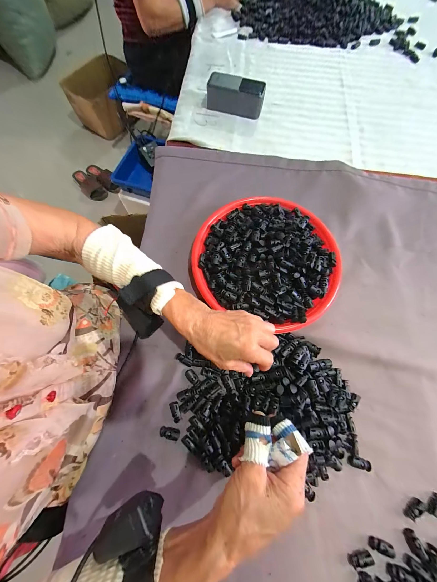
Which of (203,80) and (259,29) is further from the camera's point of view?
(259,29)

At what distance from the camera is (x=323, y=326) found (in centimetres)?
35.2

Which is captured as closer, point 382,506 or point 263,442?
point 263,442

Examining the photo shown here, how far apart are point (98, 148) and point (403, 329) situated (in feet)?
5.53

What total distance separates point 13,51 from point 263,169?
6.143 feet

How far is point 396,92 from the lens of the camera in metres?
0.55

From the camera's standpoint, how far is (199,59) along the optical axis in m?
0.59

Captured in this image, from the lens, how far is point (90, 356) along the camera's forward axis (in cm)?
28.8

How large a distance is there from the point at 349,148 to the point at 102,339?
25.24 inches

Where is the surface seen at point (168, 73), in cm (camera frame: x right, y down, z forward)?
(-20.5, -88.7, 85.3)

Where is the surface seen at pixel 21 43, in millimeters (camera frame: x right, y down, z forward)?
(-1097, -1378, 1163)

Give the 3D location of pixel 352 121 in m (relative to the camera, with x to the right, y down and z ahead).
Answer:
(0.329, -0.417, 0.513)

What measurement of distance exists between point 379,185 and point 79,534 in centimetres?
77.7

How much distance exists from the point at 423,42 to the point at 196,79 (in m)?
0.67

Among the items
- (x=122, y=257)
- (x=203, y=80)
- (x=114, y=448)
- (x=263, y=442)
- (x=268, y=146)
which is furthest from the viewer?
(x=203, y=80)

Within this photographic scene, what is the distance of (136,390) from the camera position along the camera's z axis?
1.060 feet

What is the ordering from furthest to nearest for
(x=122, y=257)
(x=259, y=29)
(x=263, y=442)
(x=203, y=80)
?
(x=259, y=29) → (x=203, y=80) → (x=122, y=257) → (x=263, y=442)

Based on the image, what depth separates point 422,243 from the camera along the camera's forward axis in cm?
41.4

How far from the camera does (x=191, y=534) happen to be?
0.660 feet

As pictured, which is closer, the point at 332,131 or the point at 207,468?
the point at 207,468

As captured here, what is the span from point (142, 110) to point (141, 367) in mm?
1012

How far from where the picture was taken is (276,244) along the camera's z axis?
360mm

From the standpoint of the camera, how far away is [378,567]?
266 mm
